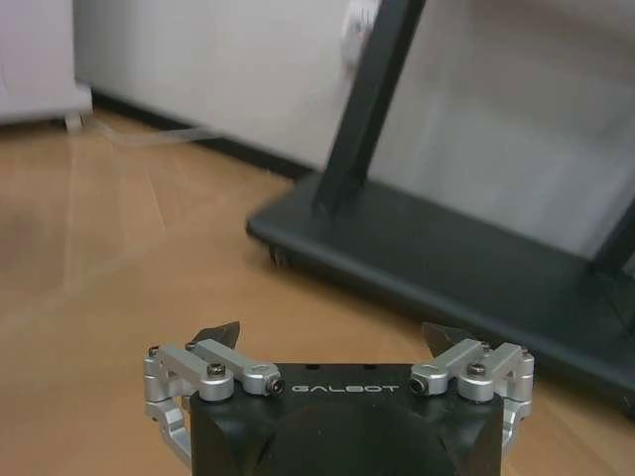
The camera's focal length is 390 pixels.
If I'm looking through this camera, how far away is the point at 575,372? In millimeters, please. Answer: 475
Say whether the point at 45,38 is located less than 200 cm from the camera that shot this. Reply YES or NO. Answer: YES.
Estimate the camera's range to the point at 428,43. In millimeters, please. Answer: 789
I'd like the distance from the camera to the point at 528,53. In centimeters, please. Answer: 74.2
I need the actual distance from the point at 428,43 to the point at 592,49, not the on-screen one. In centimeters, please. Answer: 29.4
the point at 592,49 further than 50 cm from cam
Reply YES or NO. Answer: YES.
